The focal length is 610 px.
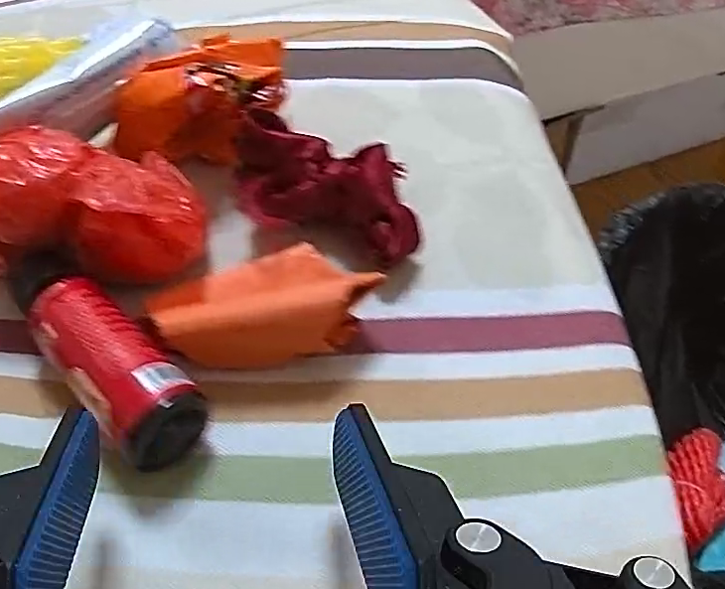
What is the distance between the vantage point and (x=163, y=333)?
14.1cm

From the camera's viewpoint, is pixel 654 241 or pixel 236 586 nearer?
pixel 236 586

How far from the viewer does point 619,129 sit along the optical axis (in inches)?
43.35

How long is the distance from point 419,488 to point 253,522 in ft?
0.172

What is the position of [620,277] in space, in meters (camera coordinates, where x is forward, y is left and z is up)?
(0.303, -0.137, 0.007)

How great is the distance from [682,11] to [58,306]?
1093 mm

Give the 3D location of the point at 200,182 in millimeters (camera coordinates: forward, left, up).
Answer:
(200, 54, 38)

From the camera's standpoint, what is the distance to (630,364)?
0.169 meters

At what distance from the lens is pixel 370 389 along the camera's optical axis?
0.155 meters

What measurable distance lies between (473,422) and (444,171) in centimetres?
9.6

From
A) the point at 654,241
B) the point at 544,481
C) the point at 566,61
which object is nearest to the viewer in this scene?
the point at 544,481

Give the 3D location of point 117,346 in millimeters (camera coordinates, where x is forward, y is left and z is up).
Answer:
(130, 55, -12)

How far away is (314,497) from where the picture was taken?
0.135m

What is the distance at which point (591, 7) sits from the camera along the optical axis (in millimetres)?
769

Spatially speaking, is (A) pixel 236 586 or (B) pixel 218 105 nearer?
(A) pixel 236 586

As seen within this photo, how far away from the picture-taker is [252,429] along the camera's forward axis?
145 millimetres

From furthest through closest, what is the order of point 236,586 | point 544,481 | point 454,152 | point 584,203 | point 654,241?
1. point 584,203
2. point 654,241
3. point 454,152
4. point 544,481
5. point 236,586

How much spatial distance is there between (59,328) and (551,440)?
0.416 ft

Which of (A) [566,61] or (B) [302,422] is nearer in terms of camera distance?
(B) [302,422]

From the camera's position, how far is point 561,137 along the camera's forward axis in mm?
1037

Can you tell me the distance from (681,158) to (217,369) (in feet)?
4.635

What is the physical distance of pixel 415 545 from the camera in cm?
8.1

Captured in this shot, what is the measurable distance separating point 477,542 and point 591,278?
127 mm
